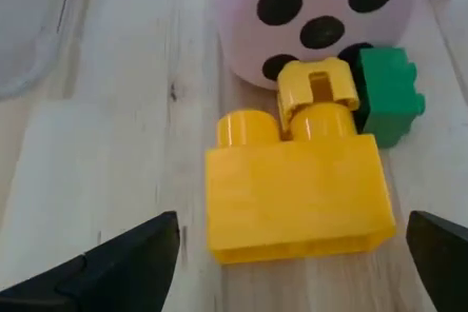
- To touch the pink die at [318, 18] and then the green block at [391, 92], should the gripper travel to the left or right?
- right
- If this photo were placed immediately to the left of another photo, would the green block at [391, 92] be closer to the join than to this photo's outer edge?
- yes
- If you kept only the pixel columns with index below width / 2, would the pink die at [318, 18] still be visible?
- no
